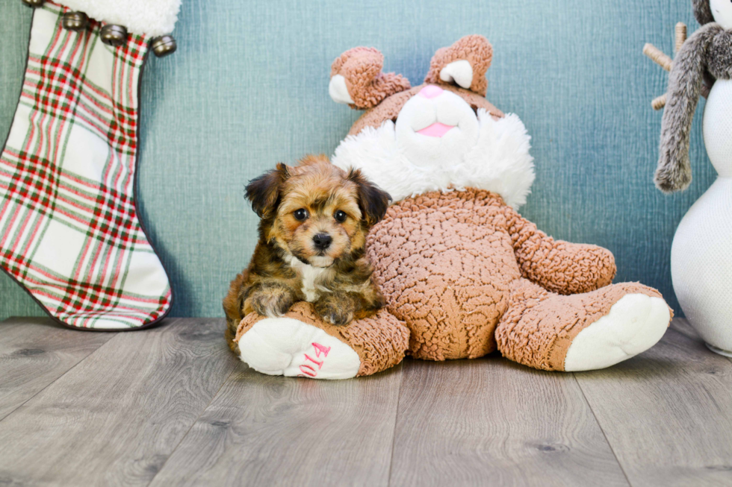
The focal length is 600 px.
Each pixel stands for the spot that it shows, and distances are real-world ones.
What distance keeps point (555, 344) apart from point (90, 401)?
49.9 inches

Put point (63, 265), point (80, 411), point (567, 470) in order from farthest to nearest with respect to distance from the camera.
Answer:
1. point (63, 265)
2. point (80, 411)
3. point (567, 470)

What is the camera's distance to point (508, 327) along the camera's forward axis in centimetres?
181

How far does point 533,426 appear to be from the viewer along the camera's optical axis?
1.39 metres

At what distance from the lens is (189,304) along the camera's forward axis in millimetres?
2451

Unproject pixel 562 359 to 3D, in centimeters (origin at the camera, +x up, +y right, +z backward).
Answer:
(-33, 56, -170)

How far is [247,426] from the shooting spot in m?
1.40

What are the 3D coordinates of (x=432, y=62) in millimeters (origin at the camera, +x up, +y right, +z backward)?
(642, 234, -2115)

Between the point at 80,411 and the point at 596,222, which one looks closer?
the point at 80,411

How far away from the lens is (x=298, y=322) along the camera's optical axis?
5.35 feet

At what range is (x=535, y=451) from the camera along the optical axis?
1269 mm

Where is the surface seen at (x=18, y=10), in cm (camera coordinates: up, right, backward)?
(90, -134, -231)

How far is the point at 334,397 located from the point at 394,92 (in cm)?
114

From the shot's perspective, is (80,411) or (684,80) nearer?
(80,411)

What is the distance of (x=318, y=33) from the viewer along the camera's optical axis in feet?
7.60

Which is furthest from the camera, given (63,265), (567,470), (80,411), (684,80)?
(63,265)

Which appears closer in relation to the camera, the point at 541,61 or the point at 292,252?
the point at 292,252

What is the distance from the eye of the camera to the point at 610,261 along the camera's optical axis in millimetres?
1956

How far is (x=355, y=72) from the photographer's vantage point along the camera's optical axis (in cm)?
204

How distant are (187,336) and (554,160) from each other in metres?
1.55

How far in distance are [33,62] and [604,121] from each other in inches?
85.6

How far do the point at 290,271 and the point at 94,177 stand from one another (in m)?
1.03

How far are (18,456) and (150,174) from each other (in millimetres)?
1370
